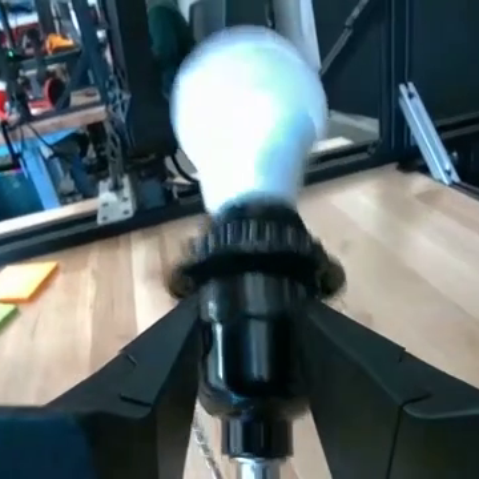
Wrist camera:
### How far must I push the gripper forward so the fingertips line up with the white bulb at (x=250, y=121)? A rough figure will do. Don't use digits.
Forty-three millimetres

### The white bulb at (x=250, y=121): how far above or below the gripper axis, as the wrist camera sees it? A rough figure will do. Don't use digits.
Up by forty-five millimetres

